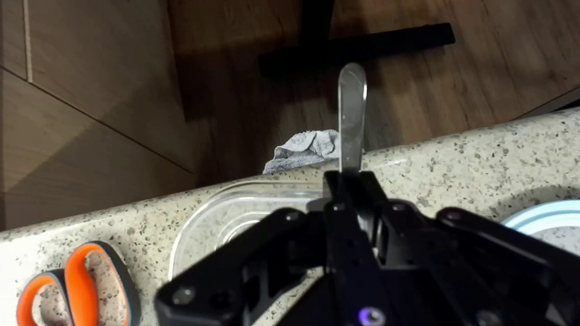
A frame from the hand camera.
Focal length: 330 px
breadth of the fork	1.2 centimetres.
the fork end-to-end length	5.0 centimetres.
